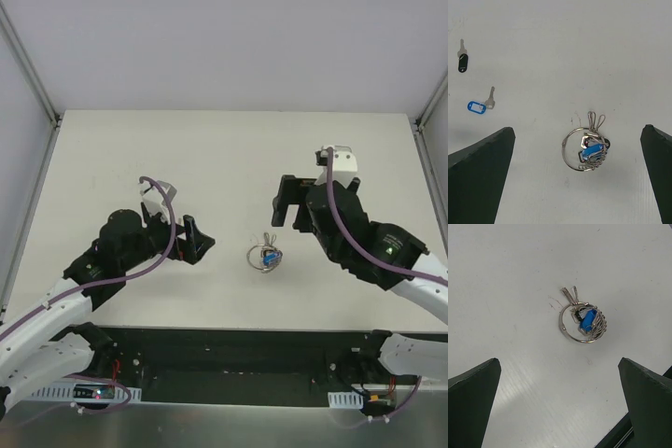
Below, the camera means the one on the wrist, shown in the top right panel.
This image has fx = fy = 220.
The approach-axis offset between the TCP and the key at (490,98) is 9.4 in.
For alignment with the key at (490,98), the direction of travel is left.
